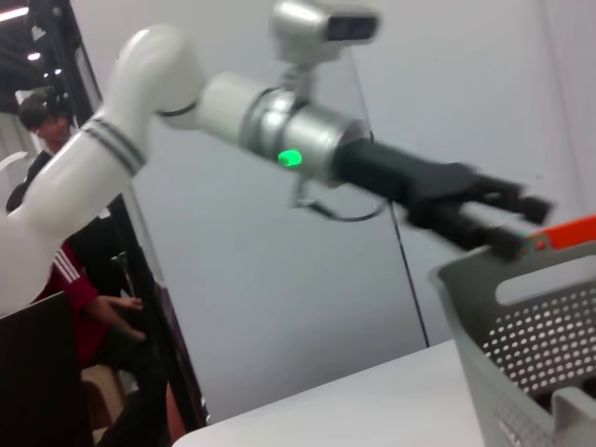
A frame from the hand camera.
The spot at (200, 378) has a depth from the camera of 96 centimeters.
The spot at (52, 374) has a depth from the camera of 87 centimeters.
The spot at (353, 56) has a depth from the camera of 87 centimeters.
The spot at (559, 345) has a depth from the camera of 60 centimeters.
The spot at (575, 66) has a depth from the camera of 79 centimeters.
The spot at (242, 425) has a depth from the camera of 80 centimeters.
